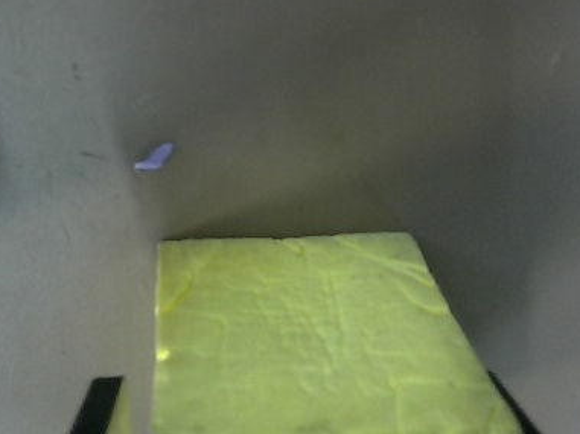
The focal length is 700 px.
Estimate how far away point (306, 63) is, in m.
0.15
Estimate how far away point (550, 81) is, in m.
0.15
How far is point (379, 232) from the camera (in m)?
0.17
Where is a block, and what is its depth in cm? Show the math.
Location: (318, 372)
Edges: (156, 370), (484, 370)
Apparent size = 484 - 156 = 328 px
Physical size: about 5.7 cm
Depth = focal length * physical size / apparent size = 700 * 5.7 / 328 = 12.2 cm
